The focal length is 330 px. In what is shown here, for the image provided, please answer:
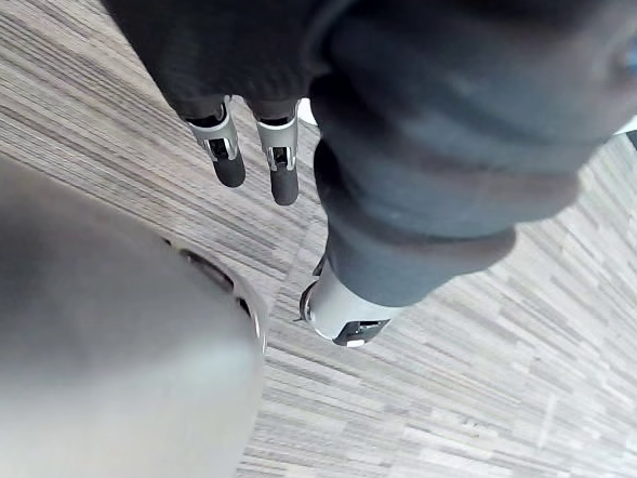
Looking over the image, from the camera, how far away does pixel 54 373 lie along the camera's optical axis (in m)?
0.100

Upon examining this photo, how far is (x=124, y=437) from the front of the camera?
0.382 feet

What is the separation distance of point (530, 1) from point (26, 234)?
0.156 m

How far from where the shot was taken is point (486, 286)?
93.7 centimetres

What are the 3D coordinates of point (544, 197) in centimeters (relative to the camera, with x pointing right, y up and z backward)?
(4.5, 0.8, -6.4)

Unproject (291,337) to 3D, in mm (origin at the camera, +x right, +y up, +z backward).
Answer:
(-55, -202, -659)

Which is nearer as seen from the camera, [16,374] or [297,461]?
[16,374]

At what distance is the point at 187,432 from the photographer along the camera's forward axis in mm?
145

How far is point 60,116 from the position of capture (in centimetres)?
48.6

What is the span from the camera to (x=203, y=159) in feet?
1.893

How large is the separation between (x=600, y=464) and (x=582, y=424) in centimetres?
27.0

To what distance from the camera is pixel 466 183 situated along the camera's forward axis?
0.197 ft

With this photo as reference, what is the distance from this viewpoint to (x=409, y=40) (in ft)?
0.157

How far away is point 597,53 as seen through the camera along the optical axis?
0.047 metres

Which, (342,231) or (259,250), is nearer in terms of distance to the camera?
(342,231)

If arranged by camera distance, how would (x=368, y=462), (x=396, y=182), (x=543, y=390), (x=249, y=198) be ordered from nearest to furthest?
(x=396, y=182)
(x=249, y=198)
(x=368, y=462)
(x=543, y=390)

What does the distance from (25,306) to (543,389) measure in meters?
1.373

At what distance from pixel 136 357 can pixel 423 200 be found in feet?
0.399

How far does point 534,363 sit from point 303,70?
1.287m

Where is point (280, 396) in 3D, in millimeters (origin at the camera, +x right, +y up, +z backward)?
(-75, -315, -649)

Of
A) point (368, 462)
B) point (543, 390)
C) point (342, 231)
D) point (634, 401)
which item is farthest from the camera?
point (634, 401)

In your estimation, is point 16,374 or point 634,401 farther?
point 634,401

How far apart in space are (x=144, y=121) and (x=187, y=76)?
0.537m
